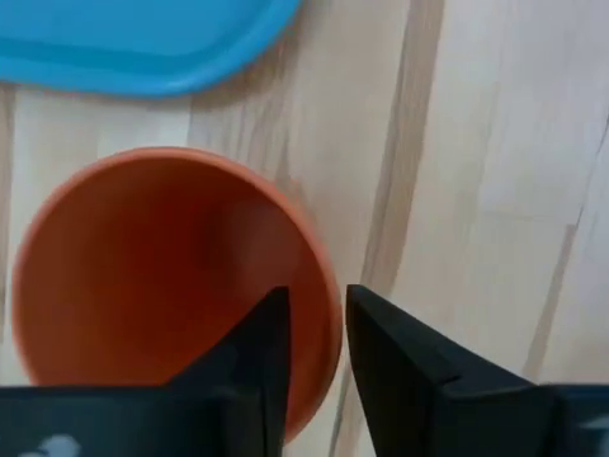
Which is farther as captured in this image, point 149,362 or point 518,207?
point 518,207

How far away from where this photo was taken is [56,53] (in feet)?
0.57

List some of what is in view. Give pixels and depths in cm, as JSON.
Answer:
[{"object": "orange cup", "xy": [161, 279], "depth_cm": 14.6}]

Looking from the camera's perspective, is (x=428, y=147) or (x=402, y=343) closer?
(x=402, y=343)

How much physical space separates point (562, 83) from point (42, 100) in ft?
0.73

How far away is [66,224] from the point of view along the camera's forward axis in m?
0.10

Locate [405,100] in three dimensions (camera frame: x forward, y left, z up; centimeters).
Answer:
(17.1, -4.1, 5.2)

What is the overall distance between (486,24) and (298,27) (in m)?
0.07

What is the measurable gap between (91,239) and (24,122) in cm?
12.0

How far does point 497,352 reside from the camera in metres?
0.18

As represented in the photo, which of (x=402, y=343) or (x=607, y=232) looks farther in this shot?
(x=607, y=232)

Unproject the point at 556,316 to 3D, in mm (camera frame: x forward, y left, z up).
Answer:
(179, -106, -37)

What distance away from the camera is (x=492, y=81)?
0.17 m

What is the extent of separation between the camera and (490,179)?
0.17m

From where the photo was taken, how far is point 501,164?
0.17m

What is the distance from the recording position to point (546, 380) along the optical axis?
18.3 centimetres

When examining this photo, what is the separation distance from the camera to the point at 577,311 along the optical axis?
0.585ft

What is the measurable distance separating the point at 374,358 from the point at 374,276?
0.10 m
